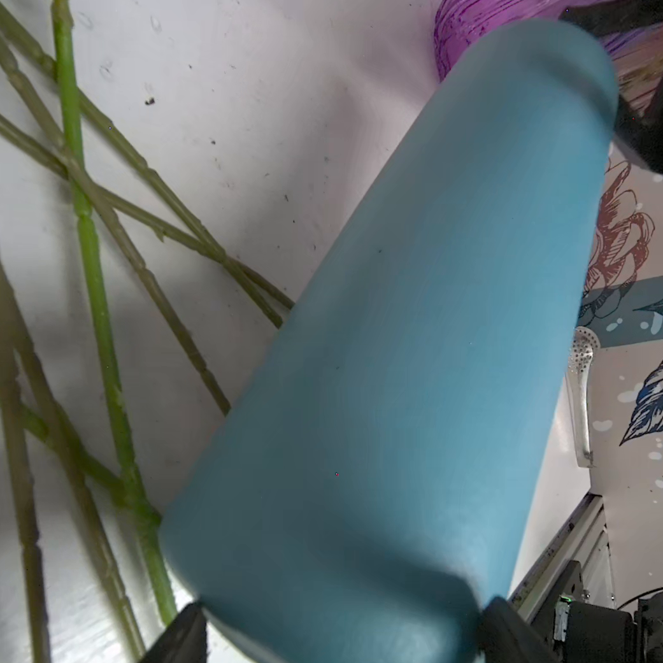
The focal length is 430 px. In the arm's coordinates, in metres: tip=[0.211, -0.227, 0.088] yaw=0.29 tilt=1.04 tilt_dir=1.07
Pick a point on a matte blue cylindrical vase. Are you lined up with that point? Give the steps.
Matte blue cylindrical vase: pixel (341, 529)
Spot straight below the gripper: (337, 621)
Offset right in the picture ~ -0.007 m
Offset up in the picture ~ 0.020 m
Picture right, in the arm's axes = (cos(yaw), sin(yaw)) = (cos(0.29), sin(0.29)) = (0.958, 0.286)
Picture up, in the arm's axes = (-sin(yaw), cos(yaw)) = (-0.286, 0.958)
Move = offset right * picture right + offset up * picture up = -0.007 * (0.958, 0.286) + 0.020 * (-0.286, 0.958) = (-0.012, 0.017) m
New position = tip + move = (0.211, -0.227) + (-0.012, 0.017) = (0.199, -0.210) m
Length of the move = sqrt((-0.012)**2 + 0.017**2) = 0.021 m
Lined up (within 0.02 m)? 0.021 >= 0.02, so no
